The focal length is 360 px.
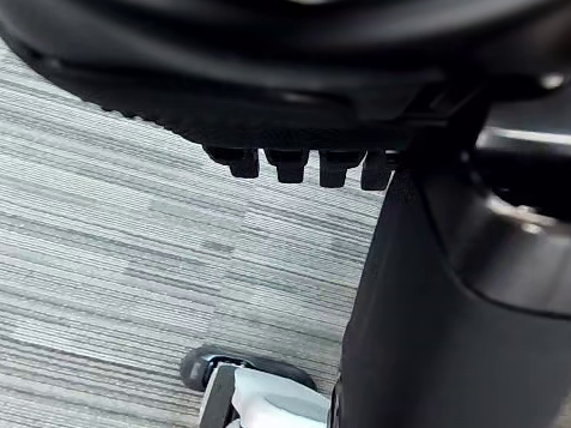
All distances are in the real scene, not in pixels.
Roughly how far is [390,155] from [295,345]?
494 mm

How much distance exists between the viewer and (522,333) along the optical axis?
0.048m

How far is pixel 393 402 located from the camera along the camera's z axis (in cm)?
6.5

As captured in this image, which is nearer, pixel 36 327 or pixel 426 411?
pixel 426 411

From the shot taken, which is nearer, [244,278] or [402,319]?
[402,319]

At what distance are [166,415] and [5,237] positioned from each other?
1.106ft

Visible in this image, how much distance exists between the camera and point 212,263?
21.94 inches

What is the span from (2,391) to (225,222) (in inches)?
13.86

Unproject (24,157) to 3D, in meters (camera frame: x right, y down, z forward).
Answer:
(-0.395, -0.086, 0.576)

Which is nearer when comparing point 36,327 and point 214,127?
point 214,127

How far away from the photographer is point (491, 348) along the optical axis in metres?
0.050

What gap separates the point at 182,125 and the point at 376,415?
0.219 feet

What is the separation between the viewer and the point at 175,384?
51.0 cm

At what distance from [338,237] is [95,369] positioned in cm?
38.8

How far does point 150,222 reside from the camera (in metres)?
0.565

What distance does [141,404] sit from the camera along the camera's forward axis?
1.643ft

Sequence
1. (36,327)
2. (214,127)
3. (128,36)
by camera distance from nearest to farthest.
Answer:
(128,36)
(214,127)
(36,327)

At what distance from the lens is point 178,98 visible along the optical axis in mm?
54

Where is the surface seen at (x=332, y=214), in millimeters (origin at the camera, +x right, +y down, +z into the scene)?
(79, 0, 597)

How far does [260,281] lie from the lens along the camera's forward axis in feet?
1.824

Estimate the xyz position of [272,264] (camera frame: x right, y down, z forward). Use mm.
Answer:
(-20, 78, 565)

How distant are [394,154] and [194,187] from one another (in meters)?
0.532

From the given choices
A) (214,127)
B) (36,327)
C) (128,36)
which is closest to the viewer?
(128,36)
